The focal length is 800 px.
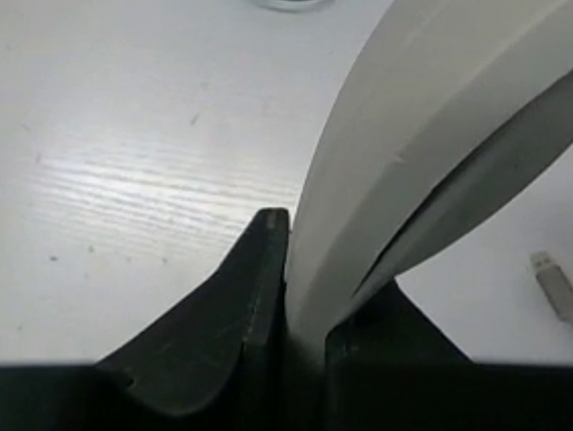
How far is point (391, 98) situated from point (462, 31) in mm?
10

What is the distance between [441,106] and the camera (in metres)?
0.073

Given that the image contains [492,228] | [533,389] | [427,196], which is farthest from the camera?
[492,228]

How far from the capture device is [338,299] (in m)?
0.093

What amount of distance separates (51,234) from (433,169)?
0.514 m

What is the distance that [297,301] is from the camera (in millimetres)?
96

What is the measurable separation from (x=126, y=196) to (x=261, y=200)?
9.2 cm

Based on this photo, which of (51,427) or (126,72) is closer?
(51,427)

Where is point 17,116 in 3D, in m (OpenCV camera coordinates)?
(-0.187, -0.069, 0.567)

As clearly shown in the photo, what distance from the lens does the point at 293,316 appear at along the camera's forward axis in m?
0.096

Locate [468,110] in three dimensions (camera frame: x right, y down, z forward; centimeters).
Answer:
(1.7, -1.0, 7.3)

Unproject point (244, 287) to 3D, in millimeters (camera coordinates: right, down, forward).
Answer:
(-5, 9, 105)

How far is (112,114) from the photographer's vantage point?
22.20 inches

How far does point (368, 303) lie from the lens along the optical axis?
9.7 cm

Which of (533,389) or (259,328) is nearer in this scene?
(533,389)

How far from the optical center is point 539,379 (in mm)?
34

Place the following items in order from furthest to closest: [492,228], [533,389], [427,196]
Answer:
[492,228]
[427,196]
[533,389]

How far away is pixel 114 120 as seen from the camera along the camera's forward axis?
0.563 m

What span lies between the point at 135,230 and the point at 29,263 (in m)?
0.074

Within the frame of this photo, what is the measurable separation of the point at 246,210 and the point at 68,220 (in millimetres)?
122

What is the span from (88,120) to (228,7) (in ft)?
0.415

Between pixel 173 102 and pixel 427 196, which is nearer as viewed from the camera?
pixel 427 196

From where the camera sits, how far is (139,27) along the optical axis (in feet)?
1.859
